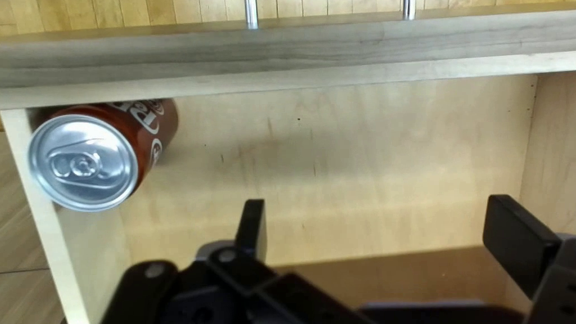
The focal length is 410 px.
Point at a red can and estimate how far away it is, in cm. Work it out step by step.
Location: (99, 144)
Opposite edges: (100, 103), (108, 207)
Span in the image = sqrt((108 - 100)^2 + (207 - 103)^2) = 104 px
Physical span ≈ 5.5 cm
Distance = focal length * physical span / span in the image = 410 * 5.5 / 104 = 21.7 cm
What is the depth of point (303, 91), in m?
0.313
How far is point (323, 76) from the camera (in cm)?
20.7
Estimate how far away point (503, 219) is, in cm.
14.8
